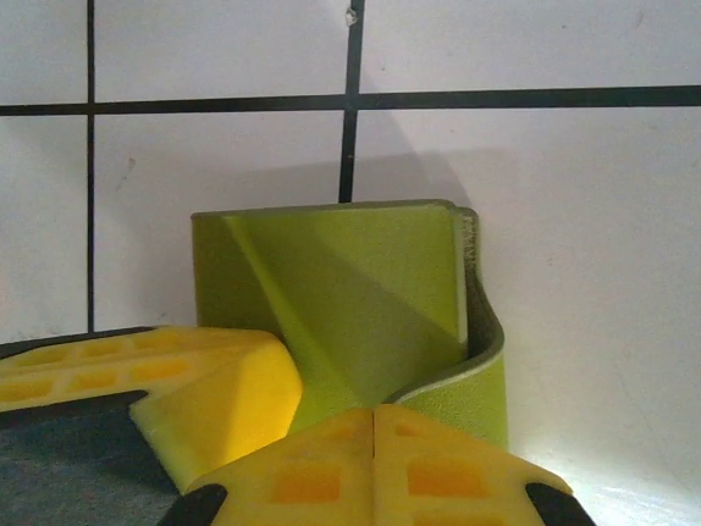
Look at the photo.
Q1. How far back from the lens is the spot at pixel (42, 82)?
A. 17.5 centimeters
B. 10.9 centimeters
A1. A. 17.5 centimeters

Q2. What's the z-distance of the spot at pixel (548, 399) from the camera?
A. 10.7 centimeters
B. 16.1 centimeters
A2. A. 10.7 centimeters

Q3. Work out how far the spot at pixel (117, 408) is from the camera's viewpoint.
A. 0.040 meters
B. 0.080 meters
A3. B. 0.080 meters

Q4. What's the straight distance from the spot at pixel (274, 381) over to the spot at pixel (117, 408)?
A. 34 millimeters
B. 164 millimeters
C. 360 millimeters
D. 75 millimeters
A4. A. 34 millimeters

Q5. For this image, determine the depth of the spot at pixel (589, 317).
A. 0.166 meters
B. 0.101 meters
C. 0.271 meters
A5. B. 0.101 meters

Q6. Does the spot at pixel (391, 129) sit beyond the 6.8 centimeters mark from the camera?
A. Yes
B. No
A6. A. Yes

